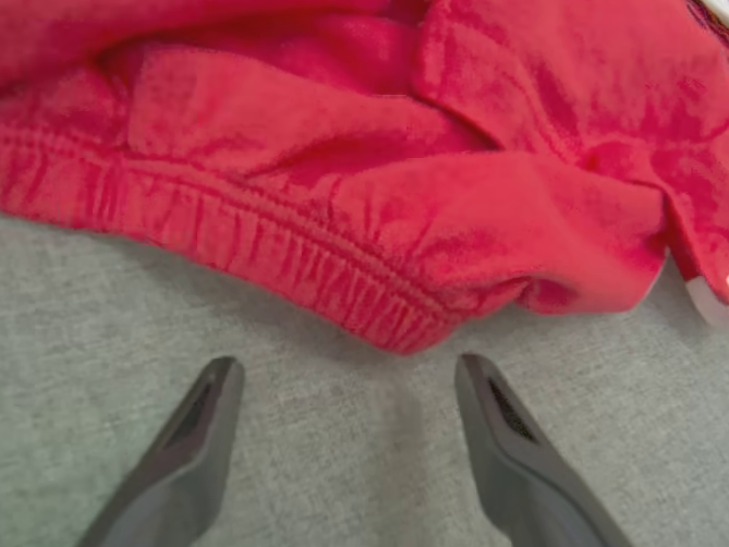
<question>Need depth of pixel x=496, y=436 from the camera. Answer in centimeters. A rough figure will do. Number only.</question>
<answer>8</answer>
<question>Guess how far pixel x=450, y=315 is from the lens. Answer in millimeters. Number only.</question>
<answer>112</answer>
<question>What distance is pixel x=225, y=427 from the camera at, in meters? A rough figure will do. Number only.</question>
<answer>0.09</answer>
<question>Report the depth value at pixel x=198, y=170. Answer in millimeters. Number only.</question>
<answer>102</answer>
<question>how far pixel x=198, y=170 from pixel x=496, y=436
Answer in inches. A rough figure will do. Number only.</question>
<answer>3</answer>
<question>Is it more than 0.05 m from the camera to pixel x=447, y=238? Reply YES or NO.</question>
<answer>YES</answer>
